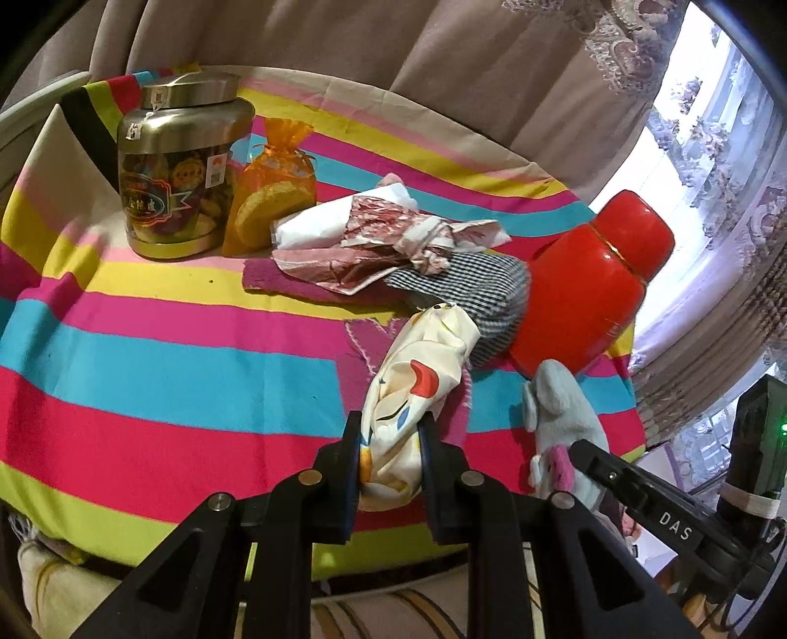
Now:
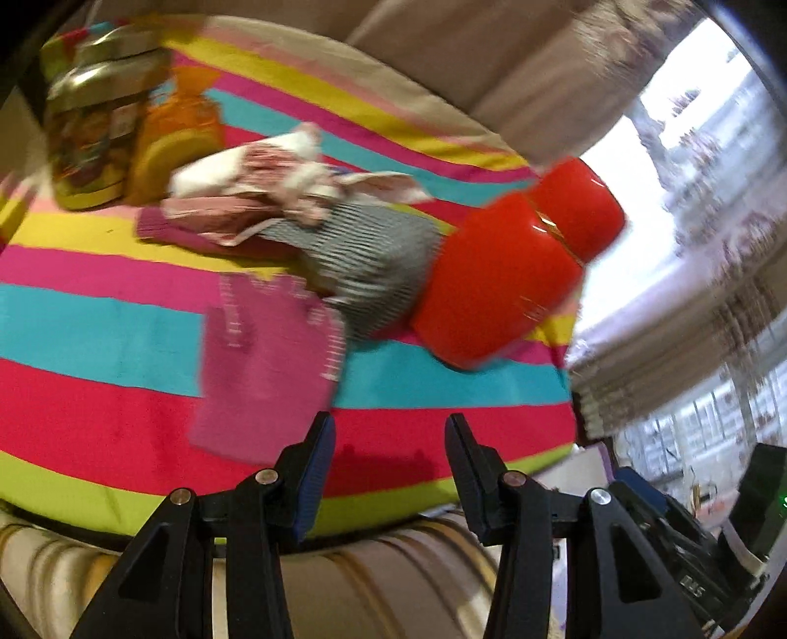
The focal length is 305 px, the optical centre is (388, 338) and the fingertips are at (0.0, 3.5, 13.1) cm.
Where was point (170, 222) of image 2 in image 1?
[280, 273]
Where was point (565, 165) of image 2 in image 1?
[618, 197]
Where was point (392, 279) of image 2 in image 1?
[511, 315]
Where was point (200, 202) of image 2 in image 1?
[314, 254]
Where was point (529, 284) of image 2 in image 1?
[607, 306]
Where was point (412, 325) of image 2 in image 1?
[511, 353]
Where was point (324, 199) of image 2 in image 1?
[443, 249]
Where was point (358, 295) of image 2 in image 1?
[487, 332]
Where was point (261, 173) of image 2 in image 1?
[375, 226]
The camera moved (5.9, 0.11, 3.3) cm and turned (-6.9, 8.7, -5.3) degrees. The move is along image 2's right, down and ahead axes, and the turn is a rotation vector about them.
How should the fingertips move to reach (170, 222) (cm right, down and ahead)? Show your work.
Same point in image 1: (280, 273)
Lens distortion: too large to triangulate
Depth by eye ≈ 18.9 cm
Right of the camera ≈ -17.8 cm
Down from the camera ≈ -9.5 cm
Offset = (right, down, depth) - fingertips = (-17.8, -9.5, 18.9) - (0.0, 3.5, 13.1) = (-17.8, -13.0, 5.8) cm
Is that point where the fingertips would close? no
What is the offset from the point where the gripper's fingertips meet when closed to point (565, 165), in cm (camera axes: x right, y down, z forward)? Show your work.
Same point in image 1: (618, 197)
Lens distortion: too large to triangulate
Depth by eye ≈ 18.3 cm
Right of the camera ≈ 14.2 cm
Down from the camera ≈ -13.8 cm
Offset = (right, down, depth) - fingertips = (14.2, -13.8, 18.3) - (0.0, 3.5, 13.1) = (14.2, -17.3, 5.2) cm
Is that point where the fingertips would close? no
